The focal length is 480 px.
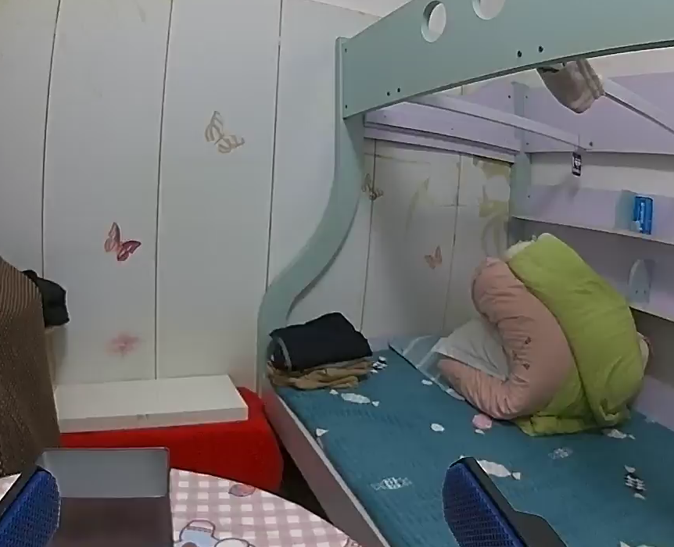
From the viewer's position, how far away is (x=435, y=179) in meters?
1.995

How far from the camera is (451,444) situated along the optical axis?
1264 millimetres

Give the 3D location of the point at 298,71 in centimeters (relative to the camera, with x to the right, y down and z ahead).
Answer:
(-11.8, -76.4, 171.5)

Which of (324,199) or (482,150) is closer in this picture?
(324,199)

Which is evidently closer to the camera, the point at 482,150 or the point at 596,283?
the point at 596,283

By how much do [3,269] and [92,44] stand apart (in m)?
0.876

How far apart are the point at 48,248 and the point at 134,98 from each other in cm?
60.4

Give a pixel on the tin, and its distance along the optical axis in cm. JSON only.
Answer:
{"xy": [114, 509], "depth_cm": 37.0}

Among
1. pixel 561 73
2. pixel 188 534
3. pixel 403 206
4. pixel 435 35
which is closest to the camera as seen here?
pixel 188 534

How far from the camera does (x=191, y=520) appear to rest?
448 mm

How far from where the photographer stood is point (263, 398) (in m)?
1.711

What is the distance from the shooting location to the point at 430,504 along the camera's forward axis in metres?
0.970

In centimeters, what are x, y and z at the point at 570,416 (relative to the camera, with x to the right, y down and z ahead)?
(75.5, 41.4, 135.7)

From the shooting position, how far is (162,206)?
1.590 m

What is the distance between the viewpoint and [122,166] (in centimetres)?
151.3

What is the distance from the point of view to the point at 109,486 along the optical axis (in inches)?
15.16

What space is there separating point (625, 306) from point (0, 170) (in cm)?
215.2

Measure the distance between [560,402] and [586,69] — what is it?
941 mm
